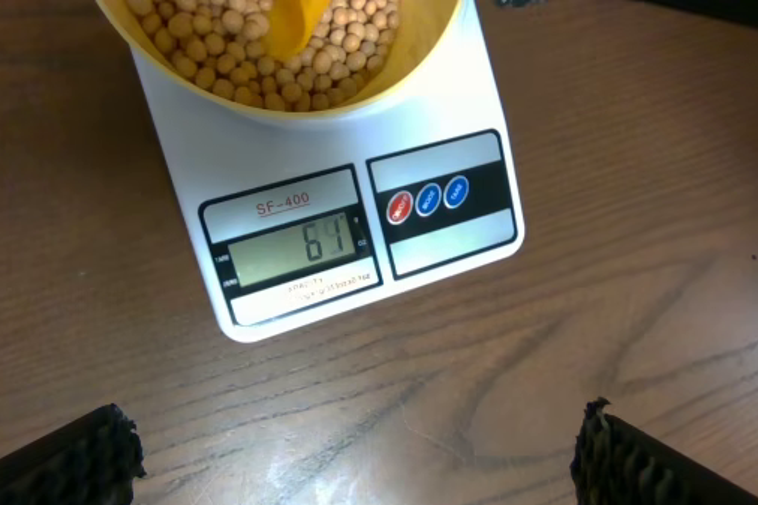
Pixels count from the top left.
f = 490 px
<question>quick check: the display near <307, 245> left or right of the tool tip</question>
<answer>The display near <307, 245>? left.</answer>
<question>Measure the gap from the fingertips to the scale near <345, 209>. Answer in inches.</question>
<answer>5.2 in from the fingertips.</answer>
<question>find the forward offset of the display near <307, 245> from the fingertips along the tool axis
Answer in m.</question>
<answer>Something like 0.122 m.</answer>
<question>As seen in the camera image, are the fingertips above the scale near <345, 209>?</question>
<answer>No.</answer>
